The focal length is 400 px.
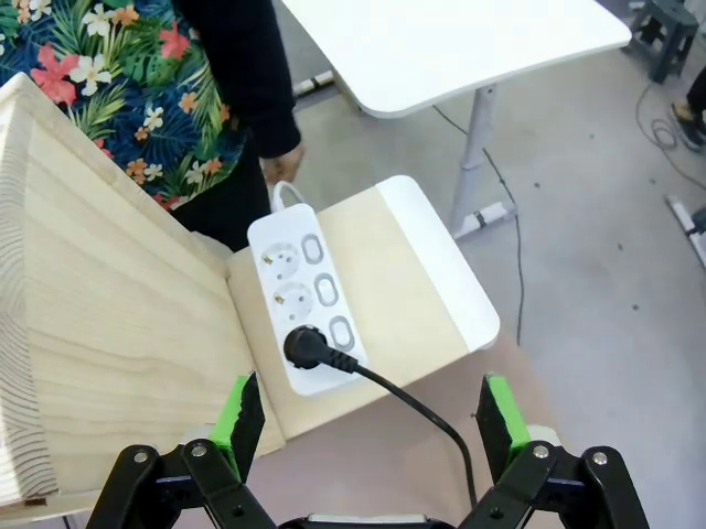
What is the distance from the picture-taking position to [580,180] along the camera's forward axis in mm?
1423

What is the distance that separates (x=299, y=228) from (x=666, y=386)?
147.6 centimetres

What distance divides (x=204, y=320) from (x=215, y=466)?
22.4cm

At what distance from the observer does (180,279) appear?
0.28 metres

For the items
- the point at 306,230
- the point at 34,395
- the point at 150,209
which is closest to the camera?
the point at 34,395

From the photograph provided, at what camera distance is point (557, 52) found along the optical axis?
55.5 centimetres

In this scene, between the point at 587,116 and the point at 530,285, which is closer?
the point at 530,285

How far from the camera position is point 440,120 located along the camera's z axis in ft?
5.25

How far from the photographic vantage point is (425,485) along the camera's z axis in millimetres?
359

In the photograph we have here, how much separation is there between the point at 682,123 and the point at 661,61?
0.40 m

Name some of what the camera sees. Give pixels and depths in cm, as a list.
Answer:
- white power strip [307,298]: 36.4 cm

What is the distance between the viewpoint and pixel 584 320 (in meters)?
1.23

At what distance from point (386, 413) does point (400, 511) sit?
4.17 inches

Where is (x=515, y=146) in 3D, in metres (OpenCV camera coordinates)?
(0.673, -0.531, 1.507)

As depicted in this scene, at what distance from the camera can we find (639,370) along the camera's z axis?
113.9cm

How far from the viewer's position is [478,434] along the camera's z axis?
0.37 meters

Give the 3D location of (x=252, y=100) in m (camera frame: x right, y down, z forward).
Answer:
(-0.121, -0.207, 0.435)

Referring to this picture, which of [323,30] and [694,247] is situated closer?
[323,30]
